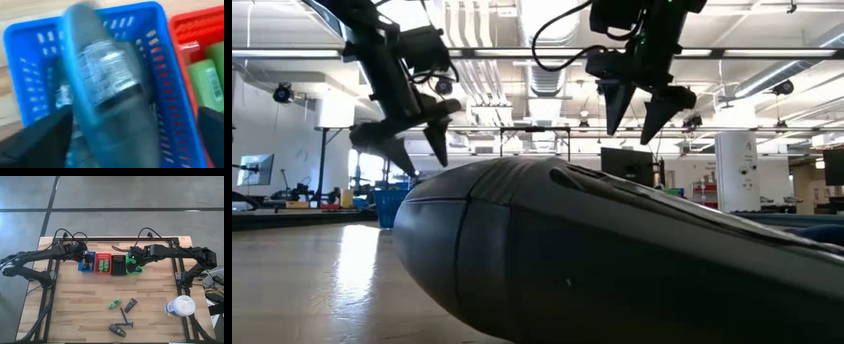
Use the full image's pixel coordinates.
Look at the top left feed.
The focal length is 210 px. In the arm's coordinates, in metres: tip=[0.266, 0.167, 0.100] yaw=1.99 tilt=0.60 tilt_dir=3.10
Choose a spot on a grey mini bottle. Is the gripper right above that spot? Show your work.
Grey mini bottle: at (105, 89)
Where the gripper would land: (123, 114)
Error right in the image ≈ -0.011 m
Error up in the image ≈ 0.016 m
Image right, in the arm's axes = (cos(yaw), sin(yaw)) = (cos(1.99), sin(1.99)) = (-0.407, 0.913)
Image up, in the arm's axes = (-sin(yaw), cos(yaw)) = (-0.913, -0.407)
Move = error right · image right + error up · image up = -0.011 · (-0.407, 0.913) + 0.016 · (-0.913, -0.407) = (-0.010, -0.017) m
Target = tip + move = (0.266, 0.167) + (-0.010, -0.017) = (0.256, 0.150) m
Distance to move = √((-0.010)² + (-0.017)²) = 0.01972 m
Lined up (within 0.02 m)? 0.01972 < 0.02, so yes
